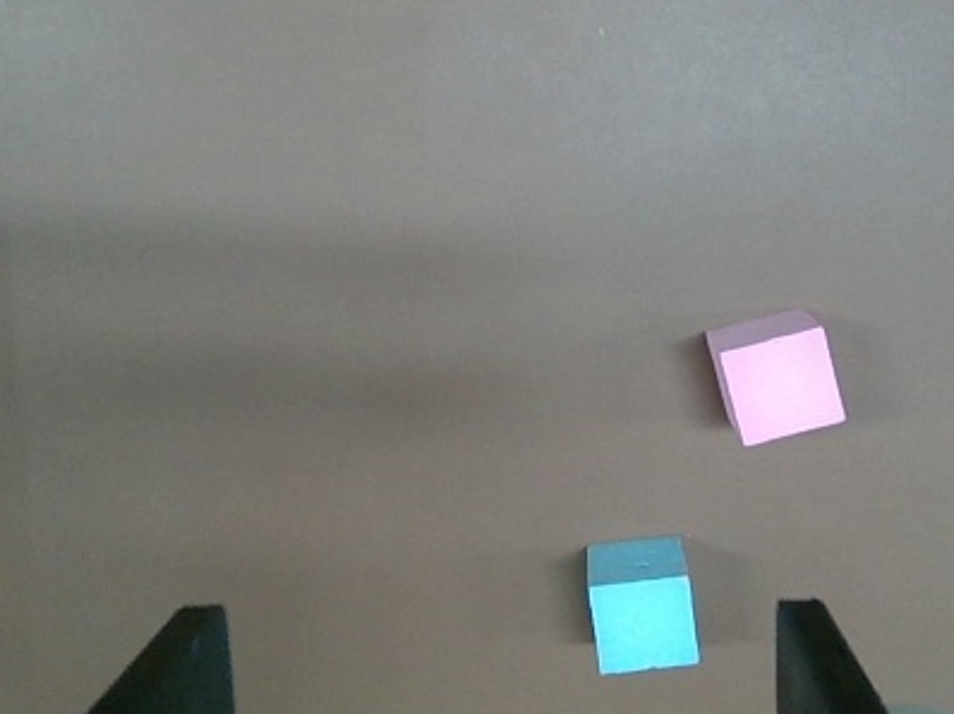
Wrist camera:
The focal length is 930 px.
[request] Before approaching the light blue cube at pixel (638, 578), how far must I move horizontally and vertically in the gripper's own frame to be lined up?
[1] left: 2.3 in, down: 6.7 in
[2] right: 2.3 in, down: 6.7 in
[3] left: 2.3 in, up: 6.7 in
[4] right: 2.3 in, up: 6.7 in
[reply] [2] right: 2.3 in, down: 6.7 in
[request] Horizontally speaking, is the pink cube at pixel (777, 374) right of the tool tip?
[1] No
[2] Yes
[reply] [2] Yes
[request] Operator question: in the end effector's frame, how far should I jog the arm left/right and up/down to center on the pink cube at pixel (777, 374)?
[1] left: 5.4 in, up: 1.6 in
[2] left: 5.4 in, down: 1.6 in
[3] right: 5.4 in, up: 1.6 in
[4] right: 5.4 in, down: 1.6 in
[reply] [4] right: 5.4 in, down: 1.6 in
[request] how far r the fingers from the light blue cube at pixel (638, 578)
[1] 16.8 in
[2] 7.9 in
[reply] [1] 16.8 in
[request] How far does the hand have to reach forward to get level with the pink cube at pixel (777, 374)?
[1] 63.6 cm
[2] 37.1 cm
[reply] [2] 37.1 cm
